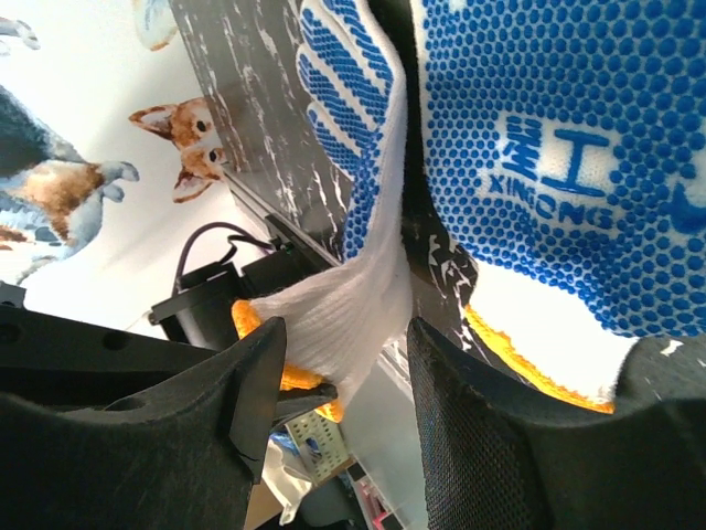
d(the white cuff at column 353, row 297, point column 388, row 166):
5 centimeters
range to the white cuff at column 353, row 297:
16 centimeters
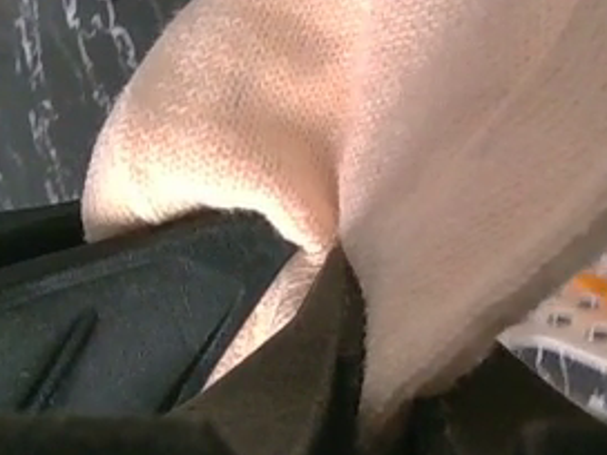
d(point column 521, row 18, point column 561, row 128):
2 centimeters
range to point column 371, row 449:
9 centimeters
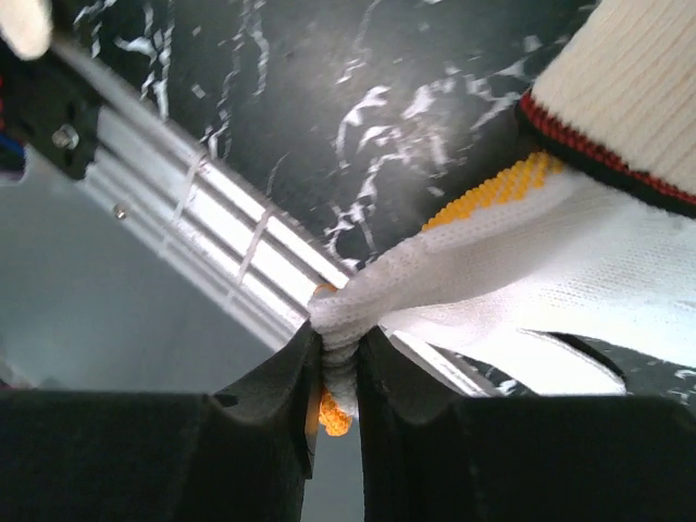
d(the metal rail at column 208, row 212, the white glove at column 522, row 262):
17 centimeters
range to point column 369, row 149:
18 centimeters
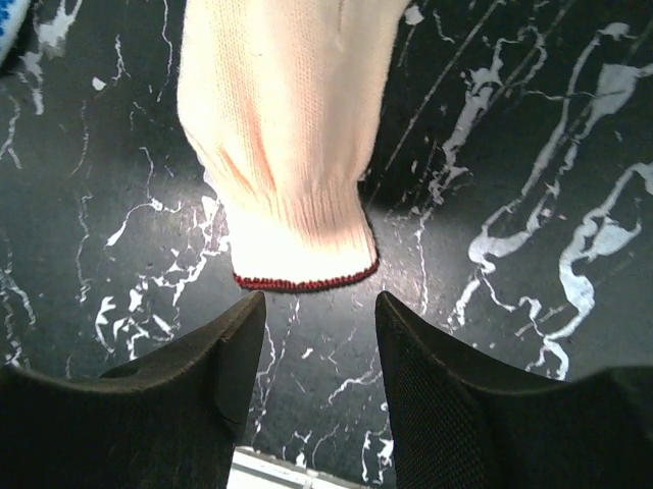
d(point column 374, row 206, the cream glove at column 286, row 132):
5 centimeters
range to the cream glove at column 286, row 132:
15 centimeters
